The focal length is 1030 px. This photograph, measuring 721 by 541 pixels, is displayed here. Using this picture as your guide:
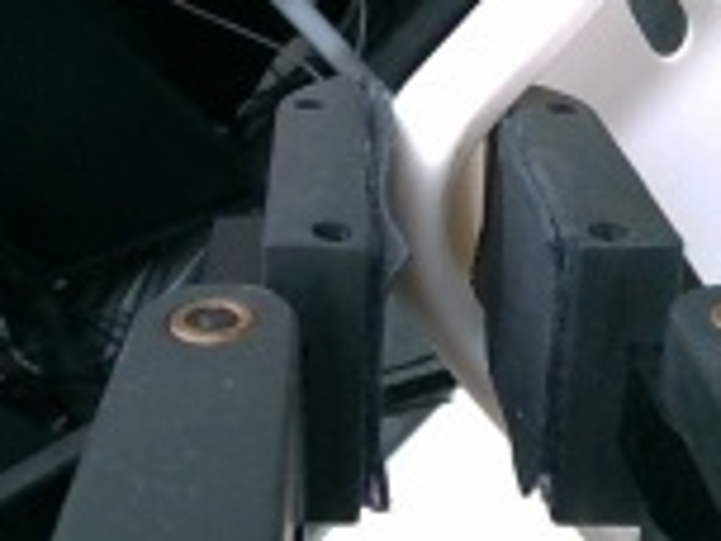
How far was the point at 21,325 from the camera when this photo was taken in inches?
68.25

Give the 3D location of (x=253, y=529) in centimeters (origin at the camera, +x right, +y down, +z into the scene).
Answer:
(-0.6, 1.4, 5.6)

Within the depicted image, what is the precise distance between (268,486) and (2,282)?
1.78 metres

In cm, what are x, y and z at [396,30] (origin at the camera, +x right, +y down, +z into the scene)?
(6.5, -43.0, 181.2)

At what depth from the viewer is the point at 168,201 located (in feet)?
5.53

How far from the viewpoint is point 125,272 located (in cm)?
181.5

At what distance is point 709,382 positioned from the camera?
2.58 inches

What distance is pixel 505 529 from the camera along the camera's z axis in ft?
0.97

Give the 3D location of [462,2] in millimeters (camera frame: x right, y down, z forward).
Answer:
(175, -459, 1724)

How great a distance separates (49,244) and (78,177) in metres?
0.17

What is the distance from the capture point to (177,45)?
5.487ft

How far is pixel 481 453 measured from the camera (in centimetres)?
32.1

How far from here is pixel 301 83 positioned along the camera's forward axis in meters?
1.81

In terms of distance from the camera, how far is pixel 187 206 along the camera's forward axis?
169.3 cm
